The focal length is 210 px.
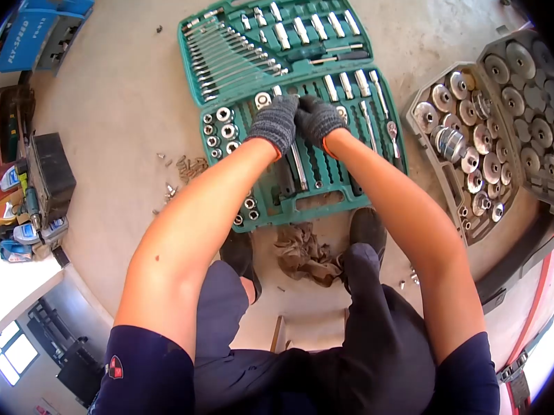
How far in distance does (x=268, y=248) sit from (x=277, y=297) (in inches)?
7.36

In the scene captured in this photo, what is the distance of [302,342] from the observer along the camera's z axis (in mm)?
718

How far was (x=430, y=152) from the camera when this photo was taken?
0.398 meters

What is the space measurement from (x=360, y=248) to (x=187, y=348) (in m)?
0.382

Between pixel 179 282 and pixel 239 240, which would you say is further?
pixel 239 240

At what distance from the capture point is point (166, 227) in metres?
0.189

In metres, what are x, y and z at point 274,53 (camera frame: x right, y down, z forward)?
(-0.002, -0.377, 0.420)

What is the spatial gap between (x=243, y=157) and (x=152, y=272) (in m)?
0.201

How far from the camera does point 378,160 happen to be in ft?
0.918

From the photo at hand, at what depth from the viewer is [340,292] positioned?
0.614m

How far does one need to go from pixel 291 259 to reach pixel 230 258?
0.167 meters

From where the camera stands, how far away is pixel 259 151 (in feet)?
1.028

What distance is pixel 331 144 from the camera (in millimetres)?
327

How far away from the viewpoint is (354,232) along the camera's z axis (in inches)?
19.64

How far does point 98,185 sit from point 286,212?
2.639 ft

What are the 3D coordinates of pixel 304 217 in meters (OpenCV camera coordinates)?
(0.064, 0.022, 0.495)

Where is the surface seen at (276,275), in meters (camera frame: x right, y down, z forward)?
(0.000, 0.211, 0.638)

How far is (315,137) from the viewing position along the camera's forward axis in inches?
13.24

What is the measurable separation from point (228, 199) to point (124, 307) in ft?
0.574
